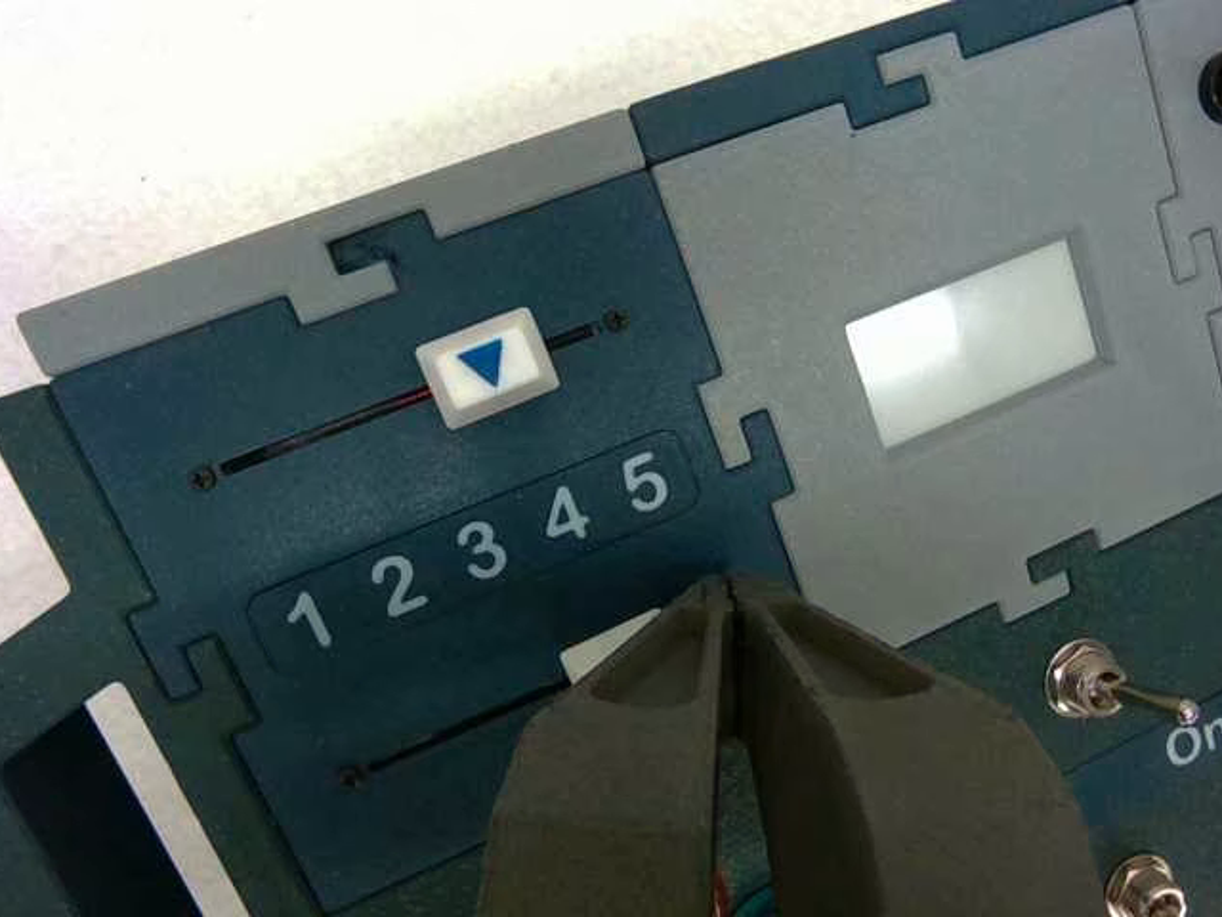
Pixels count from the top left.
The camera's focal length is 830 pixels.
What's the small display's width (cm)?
2.5cm
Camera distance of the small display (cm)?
15.7cm
